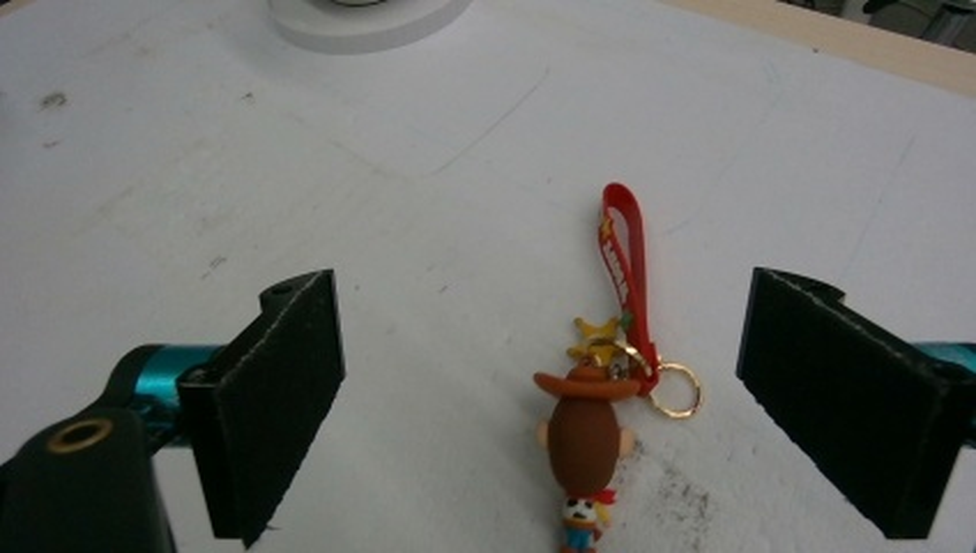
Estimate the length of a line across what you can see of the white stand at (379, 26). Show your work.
Actual size ≈ 12.5 cm
Edge pixels: (277, 26), (443, 26)
Size in the image = 443 - 277 = 166 px
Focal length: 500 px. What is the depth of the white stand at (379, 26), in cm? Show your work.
Depth = focal length × actual size / size in the image = 500 × 12.5 / 166 = 37.7 cm
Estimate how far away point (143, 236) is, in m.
0.281
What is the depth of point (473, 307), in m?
0.241
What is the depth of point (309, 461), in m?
0.206
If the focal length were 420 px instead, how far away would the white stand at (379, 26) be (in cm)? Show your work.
Depth = focal length × actual size / size in the image = 420 × 12.5 / 166 = 31.6 cm
